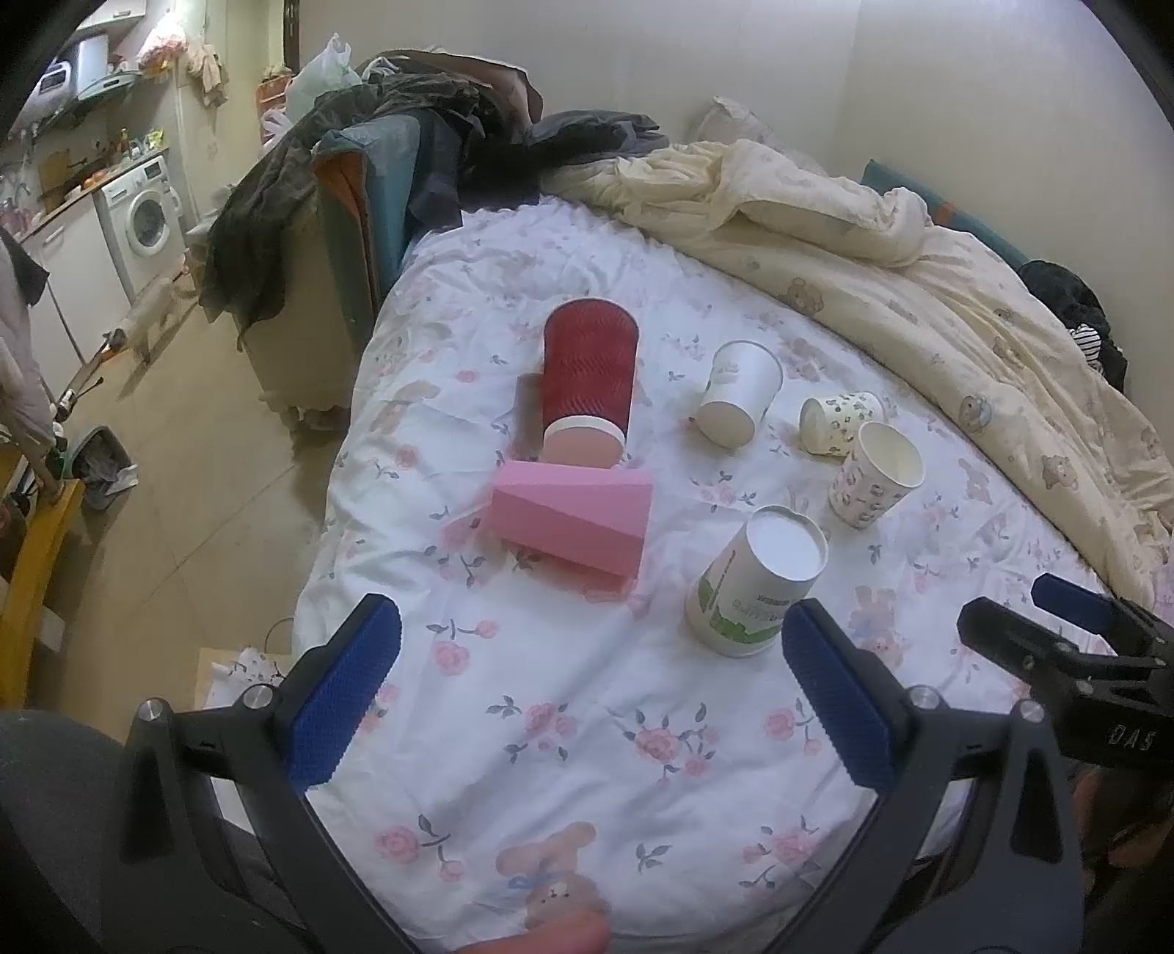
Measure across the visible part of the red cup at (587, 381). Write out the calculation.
Actual size ~ 7.1 cm
Endpoints: (542, 379), (633, 385)
Size in the image = sqrt((633 - 542)**2 + (385 - 379)**2) = 91 px
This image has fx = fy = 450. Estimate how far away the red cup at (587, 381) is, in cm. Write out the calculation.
Depth = focal length * actual size / size in the image = 450 * 7.1 / 91 = 35.1 cm
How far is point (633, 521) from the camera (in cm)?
25.3
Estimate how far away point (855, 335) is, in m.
0.511
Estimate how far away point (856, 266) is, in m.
0.537
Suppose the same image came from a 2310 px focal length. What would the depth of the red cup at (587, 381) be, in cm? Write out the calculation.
Depth = focal length * actual size / size in the image = 2310 * 7.1 / 91 = 180.2 cm
